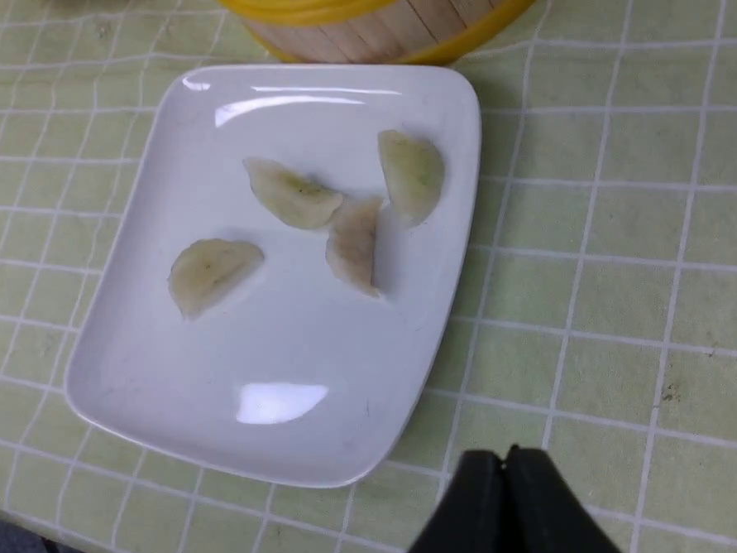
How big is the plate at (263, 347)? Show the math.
True size ≈ 24.0 cm
Edges: (215, 469), (350, 65)
Size in the image = √((350 − 215)² + (469 − 65)²) = 426 px
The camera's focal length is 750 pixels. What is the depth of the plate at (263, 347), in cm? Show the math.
Distance = focal length × true size / size in the image = 750 × 24.0 / 426 = 42.3 cm
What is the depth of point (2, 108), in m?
0.619
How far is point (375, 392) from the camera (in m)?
0.380
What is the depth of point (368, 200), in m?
0.420
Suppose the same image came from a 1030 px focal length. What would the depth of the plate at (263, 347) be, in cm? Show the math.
Distance = focal length × true size / size in the image = 1030 × 24.0 / 426 = 58.0 cm
